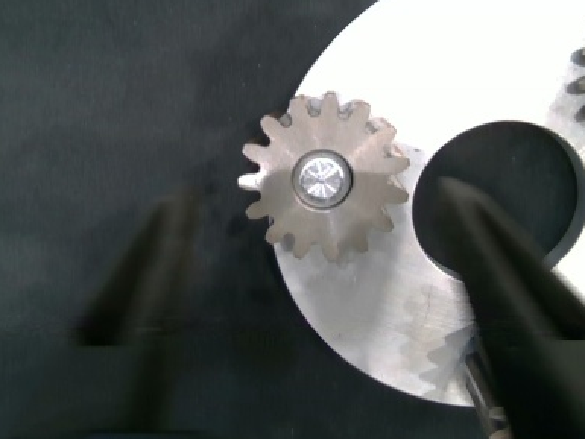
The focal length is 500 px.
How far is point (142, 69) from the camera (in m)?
0.152
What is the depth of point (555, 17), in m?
0.130
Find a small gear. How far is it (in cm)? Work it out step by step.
Position in the image: (332, 161)
Endpoints: (271, 218), (388, 123)
Size in pixels = sqrt((388 - 271)**2 + (218 - 123)**2) = 151 px
Real size ~ 4.0 cm
Depth = focal length * real size / size in pixels = 500 * 4.0 / 151 = 13.2 cm
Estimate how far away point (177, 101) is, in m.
0.153
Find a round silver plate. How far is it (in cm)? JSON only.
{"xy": [453, 55], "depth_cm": 13.5}
